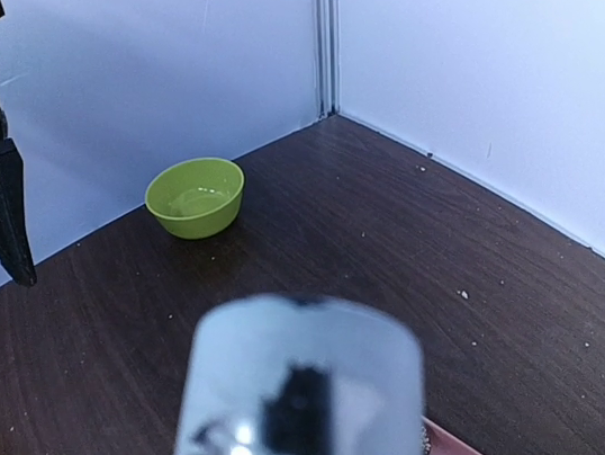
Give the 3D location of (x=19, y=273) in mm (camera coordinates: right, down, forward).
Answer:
(-174, 27, 189)

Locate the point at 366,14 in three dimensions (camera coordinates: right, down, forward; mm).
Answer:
(96, -326, 516)

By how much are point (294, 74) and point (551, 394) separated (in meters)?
0.567

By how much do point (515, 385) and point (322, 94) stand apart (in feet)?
1.809

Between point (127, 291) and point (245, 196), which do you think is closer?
point (127, 291)

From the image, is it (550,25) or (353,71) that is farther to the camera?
(353,71)

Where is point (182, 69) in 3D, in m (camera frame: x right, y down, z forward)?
(-0.164, -0.215, 0.474)

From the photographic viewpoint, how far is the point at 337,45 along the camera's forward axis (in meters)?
0.592

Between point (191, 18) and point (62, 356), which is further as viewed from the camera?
point (191, 18)

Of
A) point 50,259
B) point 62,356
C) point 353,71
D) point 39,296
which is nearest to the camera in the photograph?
point 62,356

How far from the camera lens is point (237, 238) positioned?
1.377 ft

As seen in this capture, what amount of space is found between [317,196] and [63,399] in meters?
0.361

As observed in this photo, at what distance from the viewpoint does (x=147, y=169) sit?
1.680 feet

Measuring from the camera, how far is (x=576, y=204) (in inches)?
15.29

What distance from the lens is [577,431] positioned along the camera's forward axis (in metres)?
0.226

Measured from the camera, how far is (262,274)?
38.0cm

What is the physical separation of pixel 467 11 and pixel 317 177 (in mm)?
294

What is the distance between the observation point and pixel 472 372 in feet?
0.929

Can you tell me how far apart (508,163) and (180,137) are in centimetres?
45.7

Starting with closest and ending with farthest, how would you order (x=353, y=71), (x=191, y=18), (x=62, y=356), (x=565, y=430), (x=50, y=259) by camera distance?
(x=565, y=430) → (x=62, y=356) → (x=50, y=259) → (x=191, y=18) → (x=353, y=71)

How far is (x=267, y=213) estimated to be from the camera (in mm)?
448

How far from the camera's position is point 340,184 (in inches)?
19.06

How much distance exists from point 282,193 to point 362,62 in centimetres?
27.2
